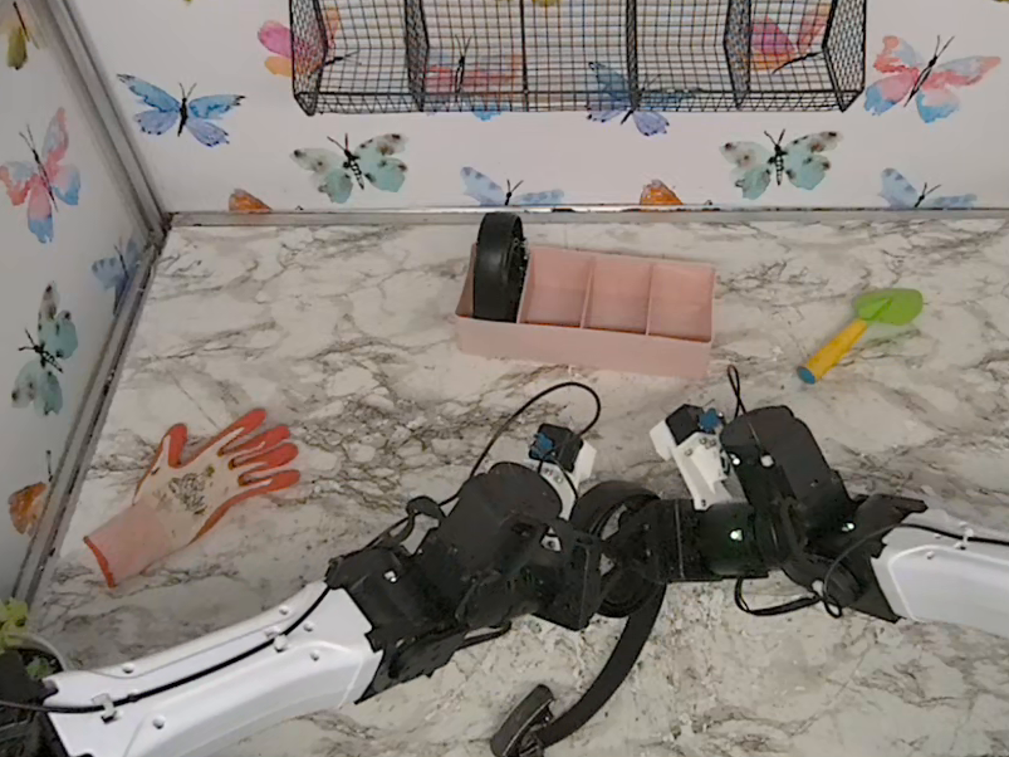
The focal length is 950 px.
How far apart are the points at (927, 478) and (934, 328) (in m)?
0.21
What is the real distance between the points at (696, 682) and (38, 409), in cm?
75.0
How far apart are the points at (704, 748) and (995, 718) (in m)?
0.26
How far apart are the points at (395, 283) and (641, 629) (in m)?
0.54
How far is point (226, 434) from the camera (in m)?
1.00
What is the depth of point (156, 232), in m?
1.25
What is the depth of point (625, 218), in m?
1.26
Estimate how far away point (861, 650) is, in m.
0.88
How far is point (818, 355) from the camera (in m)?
1.08
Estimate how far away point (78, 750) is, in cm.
43.5
